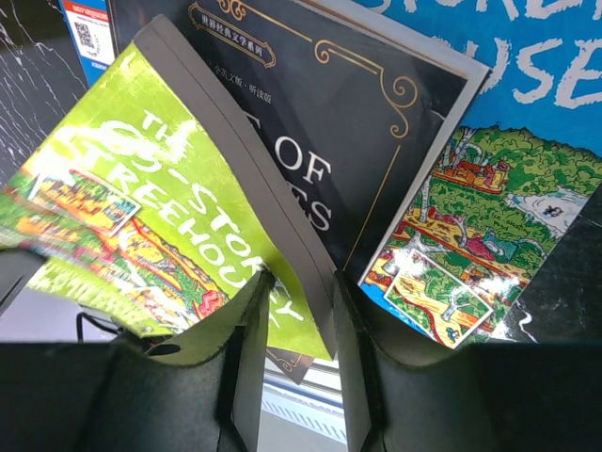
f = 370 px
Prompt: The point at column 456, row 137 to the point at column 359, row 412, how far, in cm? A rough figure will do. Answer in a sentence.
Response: In the real scene, the point at column 456, row 137 and the point at column 359, row 412 are separated by 9 cm, point to point.

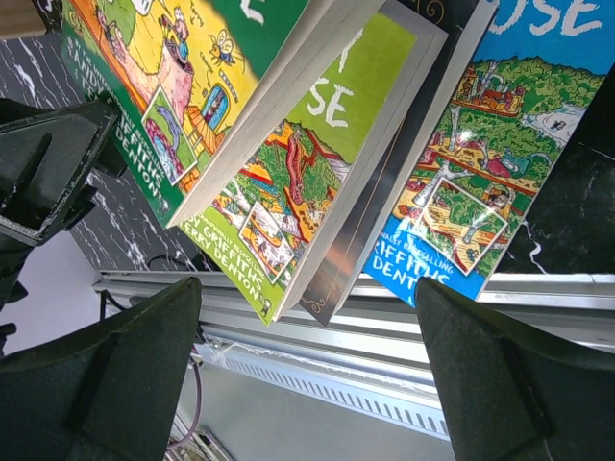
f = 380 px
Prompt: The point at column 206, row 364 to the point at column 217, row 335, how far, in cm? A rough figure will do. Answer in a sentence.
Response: In the real scene, the point at column 206, row 364 and the point at column 217, row 335 are separated by 12 cm, point to point.

